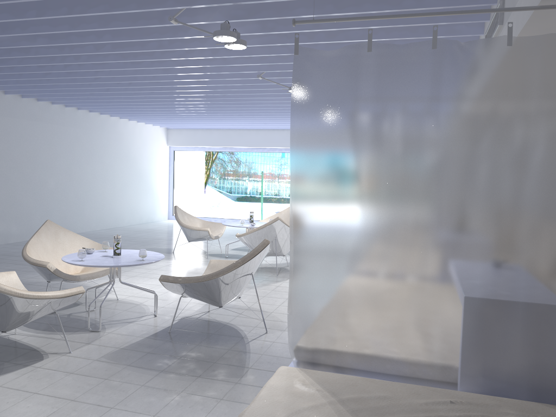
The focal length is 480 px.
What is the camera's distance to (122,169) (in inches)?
436

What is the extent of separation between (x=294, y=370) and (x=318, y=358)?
0.53ft

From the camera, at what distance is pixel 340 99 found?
2188mm

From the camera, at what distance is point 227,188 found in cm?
1442

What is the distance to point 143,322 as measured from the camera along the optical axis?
404 cm

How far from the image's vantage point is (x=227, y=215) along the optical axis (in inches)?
570

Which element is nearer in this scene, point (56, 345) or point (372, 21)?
point (56, 345)

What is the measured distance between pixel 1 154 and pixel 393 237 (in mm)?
7668

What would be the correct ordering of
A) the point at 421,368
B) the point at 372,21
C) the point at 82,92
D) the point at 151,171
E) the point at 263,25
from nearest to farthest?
the point at 421,368 → the point at 372,21 → the point at 263,25 → the point at 82,92 → the point at 151,171

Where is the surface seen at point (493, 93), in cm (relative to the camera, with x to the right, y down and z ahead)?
(89, -48, 200)

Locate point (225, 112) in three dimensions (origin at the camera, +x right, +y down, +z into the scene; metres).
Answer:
(-1.02, -1.88, 9.40)

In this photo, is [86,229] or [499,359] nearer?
[499,359]

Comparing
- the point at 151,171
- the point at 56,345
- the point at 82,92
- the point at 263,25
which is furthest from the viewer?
the point at 151,171

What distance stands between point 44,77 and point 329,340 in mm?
5787

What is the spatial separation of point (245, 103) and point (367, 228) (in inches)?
250

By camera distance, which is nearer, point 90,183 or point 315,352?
point 315,352

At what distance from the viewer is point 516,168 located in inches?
78.9

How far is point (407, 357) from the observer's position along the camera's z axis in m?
2.18

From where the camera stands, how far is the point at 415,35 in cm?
403

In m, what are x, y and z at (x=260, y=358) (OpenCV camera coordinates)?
(-0.12, 1.03, 3.33)

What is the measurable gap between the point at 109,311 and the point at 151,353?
3.81 feet

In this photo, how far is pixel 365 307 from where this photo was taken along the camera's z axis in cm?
219

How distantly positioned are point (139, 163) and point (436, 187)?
10496 millimetres
